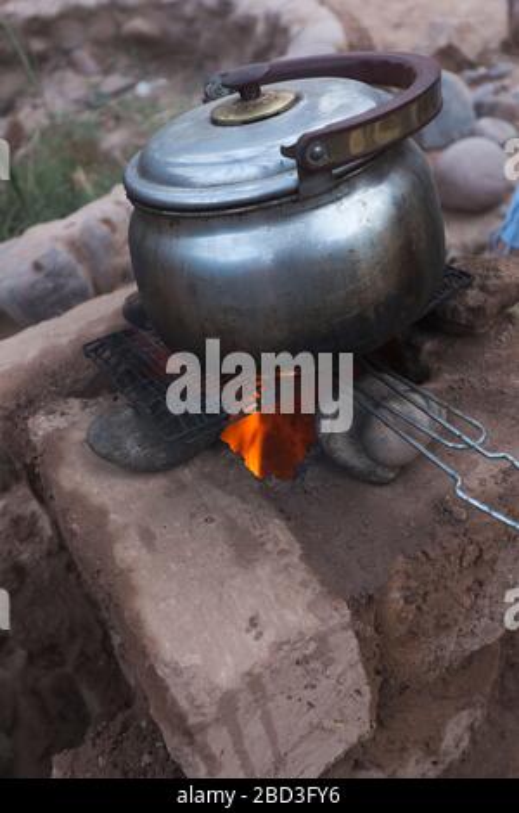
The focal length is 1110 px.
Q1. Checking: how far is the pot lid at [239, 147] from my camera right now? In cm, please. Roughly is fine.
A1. Roughly 85 cm.

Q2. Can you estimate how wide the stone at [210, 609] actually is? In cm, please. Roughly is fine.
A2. About 17 cm across.

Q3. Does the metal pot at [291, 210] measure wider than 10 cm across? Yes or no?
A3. yes

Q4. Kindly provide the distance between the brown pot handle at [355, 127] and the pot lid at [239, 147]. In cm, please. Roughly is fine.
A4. 10 cm

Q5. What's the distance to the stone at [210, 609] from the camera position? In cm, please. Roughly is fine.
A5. Roughly 90 cm from the viewpoint.

